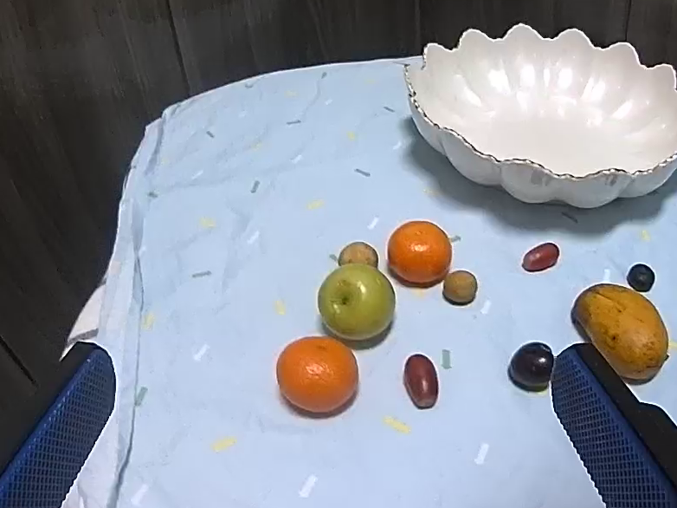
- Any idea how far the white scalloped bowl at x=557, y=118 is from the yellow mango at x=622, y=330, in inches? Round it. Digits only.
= 12
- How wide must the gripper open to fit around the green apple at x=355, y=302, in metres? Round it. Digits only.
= 0.05
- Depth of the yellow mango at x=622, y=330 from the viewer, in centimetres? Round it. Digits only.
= 27
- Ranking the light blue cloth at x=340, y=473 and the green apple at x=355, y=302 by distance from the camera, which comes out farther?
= green apple
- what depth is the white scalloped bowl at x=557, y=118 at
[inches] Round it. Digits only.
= 20
